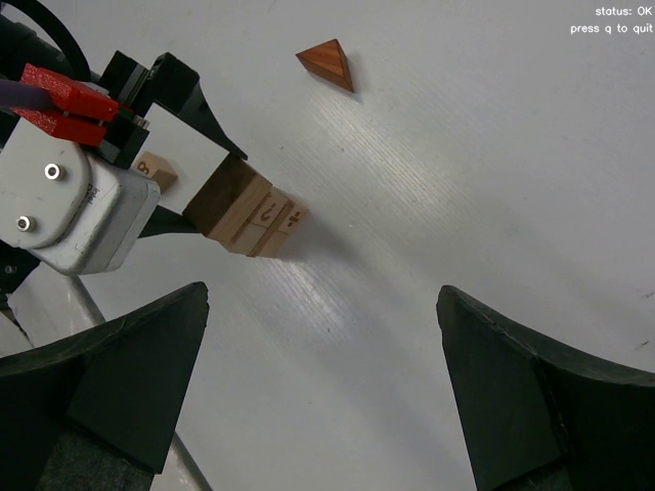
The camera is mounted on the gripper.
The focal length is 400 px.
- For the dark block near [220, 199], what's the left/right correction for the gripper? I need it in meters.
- Left 0.079 m
